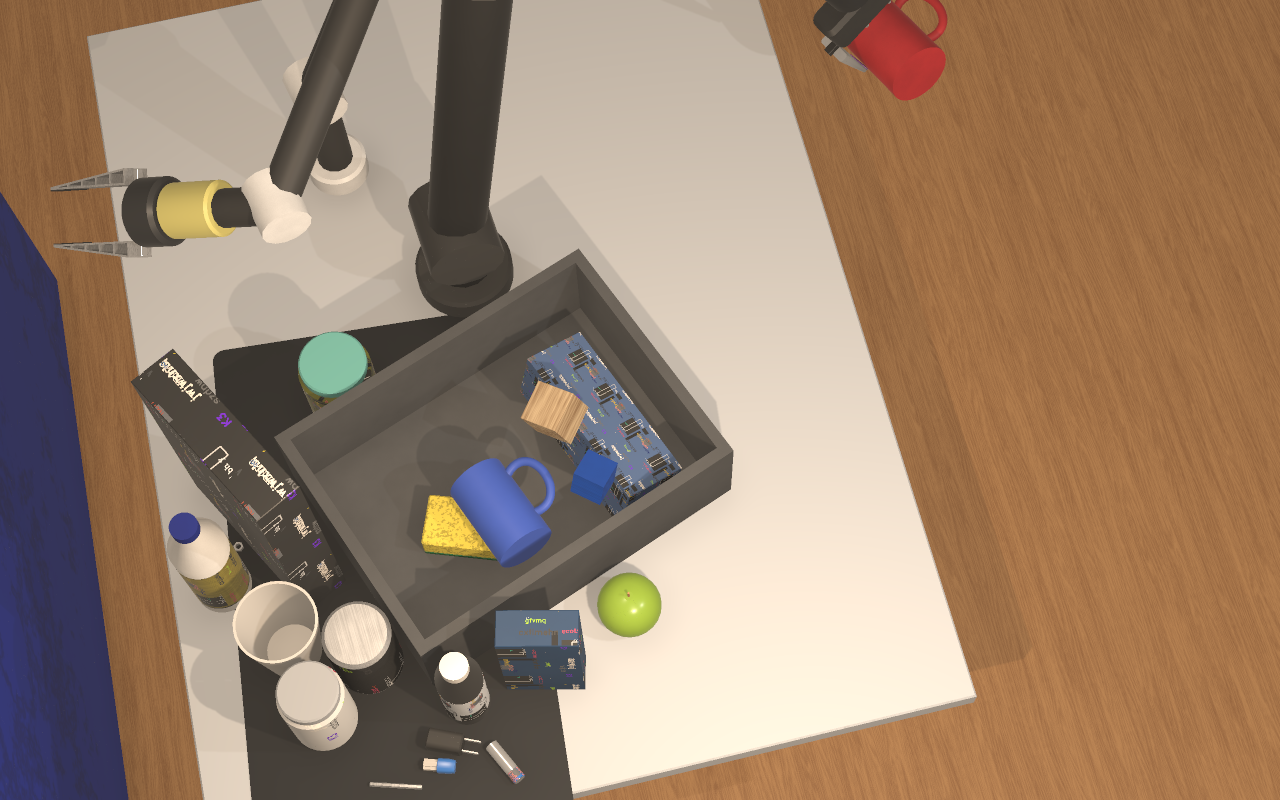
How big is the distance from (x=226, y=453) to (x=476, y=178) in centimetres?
40.0

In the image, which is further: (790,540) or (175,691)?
(175,691)

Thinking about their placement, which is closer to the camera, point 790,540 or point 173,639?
point 790,540

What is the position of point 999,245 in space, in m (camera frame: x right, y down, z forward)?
(0.553, -0.238, 3.063)

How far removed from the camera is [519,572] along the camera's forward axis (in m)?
2.23

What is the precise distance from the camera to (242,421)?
2307mm

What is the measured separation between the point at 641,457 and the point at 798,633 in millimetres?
260

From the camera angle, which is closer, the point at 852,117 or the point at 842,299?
the point at 842,299

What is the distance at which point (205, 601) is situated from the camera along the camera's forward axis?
218.5 centimetres

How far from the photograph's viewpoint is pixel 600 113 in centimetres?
246.1

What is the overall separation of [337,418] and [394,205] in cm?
33.9

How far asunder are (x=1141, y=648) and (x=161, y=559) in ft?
4.62

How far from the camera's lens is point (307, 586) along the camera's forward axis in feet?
7.08

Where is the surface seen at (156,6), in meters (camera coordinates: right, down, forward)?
(-0.791, -0.644, 3.261)

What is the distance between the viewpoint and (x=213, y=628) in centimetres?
221.1

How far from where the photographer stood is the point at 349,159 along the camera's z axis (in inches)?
94.13

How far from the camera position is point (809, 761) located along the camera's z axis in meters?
2.76
